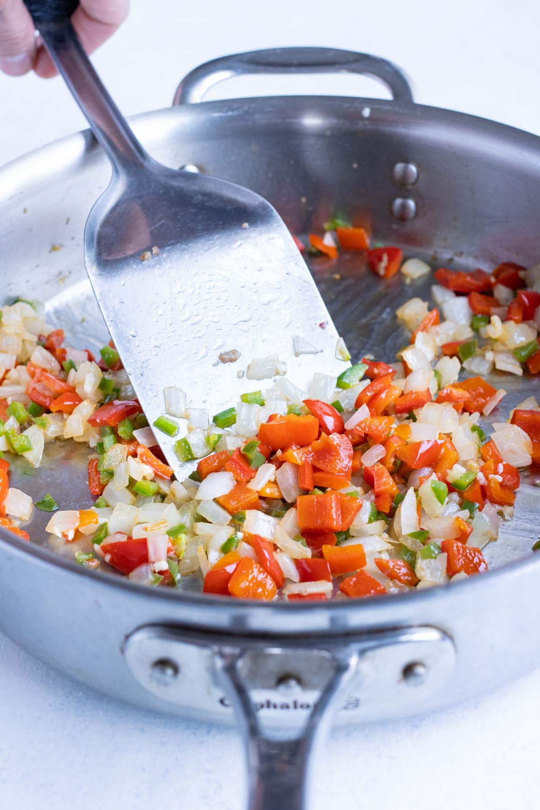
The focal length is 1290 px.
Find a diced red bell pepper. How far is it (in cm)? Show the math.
Position in the image: (464, 280)
Endpoints: (435, 276), (491, 283)
Size in pixels = √((491 - 435)² + (283 - 276)²) = 56 px
True size ≈ 2.8 cm
Depth = focal length × true size / size in pixels = 1290 × 2.8 / 56 = 64.5 cm
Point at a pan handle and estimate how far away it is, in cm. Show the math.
Position in the image: (290, 65)
Endpoints: (181, 82), (398, 67)
Size in pixels = √((398 - 181)² + (82 - 67)²) = 218 px
True size ≈ 11.0 cm
Depth = focal length × true size / size in pixels = 1290 × 11.0 / 218 = 65.1 cm
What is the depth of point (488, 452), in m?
0.556
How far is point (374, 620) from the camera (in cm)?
42.0
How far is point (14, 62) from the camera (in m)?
0.657
